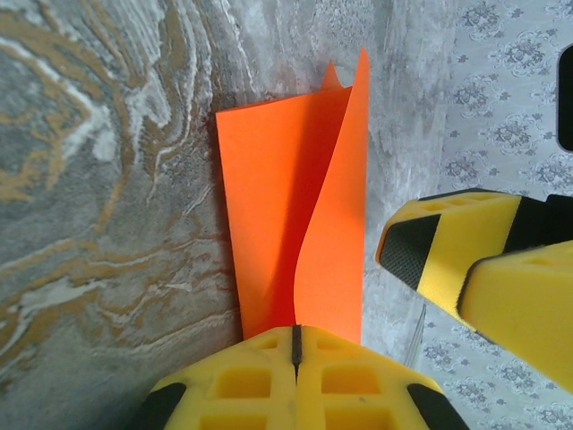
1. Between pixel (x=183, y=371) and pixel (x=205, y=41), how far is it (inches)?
2.5 inches
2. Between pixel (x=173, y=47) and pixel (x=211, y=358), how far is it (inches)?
2.4 inches
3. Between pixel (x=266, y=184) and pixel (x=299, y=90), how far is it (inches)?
1.4 inches
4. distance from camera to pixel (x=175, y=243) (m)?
0.067 metres
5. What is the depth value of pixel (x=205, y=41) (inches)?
2.6 inches
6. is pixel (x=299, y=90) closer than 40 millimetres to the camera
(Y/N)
N
